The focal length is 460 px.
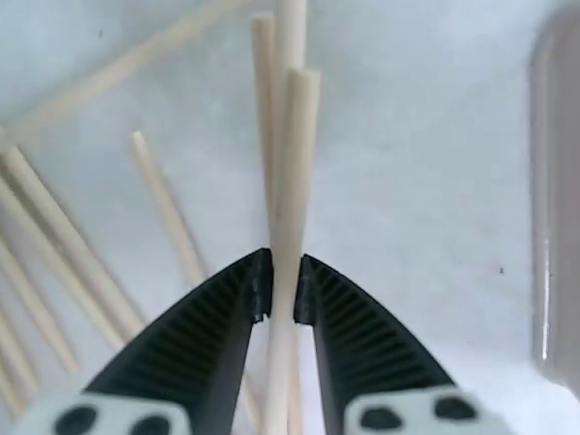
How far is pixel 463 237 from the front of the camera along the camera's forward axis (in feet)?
0.536

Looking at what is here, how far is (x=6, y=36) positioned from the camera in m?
0.135

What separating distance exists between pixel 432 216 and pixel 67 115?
0.410 feet

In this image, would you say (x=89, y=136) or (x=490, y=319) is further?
(x=490, y=319)

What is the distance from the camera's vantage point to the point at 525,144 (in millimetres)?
152

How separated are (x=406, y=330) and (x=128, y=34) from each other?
0.114m

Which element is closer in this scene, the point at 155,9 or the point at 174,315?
the point at 174,315

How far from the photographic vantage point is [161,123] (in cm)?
14.6

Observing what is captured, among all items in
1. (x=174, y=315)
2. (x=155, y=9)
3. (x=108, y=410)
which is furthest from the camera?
(x=155, y=9)

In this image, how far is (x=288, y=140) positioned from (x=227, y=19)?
0.041 metres

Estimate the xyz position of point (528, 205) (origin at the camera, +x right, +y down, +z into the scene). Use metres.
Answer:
(0.083, -0.004, 0.160)

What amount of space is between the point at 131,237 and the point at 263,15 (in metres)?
0.085

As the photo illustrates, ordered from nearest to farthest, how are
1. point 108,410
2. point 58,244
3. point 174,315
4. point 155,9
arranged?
1. point 108,410
2. point 174,315
3. point 155,9
4. point 58,244

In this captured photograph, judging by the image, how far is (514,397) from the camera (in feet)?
0.621

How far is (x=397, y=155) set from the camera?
5.99 inches

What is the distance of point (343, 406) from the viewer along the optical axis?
0.265 ft

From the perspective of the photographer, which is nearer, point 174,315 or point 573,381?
point 174,315

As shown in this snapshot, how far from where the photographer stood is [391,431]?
73mm

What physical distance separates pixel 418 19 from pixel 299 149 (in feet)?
0.177

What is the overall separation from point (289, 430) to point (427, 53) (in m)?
0.149

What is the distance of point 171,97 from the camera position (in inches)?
5.63

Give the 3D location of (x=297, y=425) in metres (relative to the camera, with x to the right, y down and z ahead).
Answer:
(0.003, 0.083, 0.185)

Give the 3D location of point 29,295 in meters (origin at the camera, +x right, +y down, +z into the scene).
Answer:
(-0.093, 0.028, 0.166)
